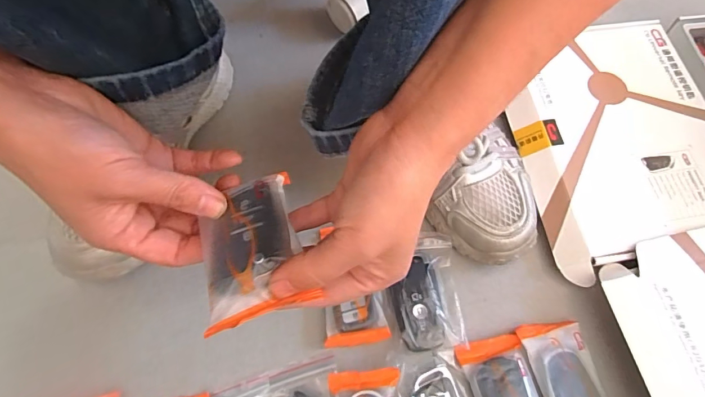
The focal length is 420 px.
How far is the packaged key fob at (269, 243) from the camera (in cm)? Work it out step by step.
Opposite edges: (231, 188), (267, 313)
True size ~ 7.1 cm
Size in the image = sqrt((267 - 231)**2 + (313 - 188)**2) = 130 px
Depth = focal length * true size / size in the image = 420 * 7.1 / 130 = 22.9 cm
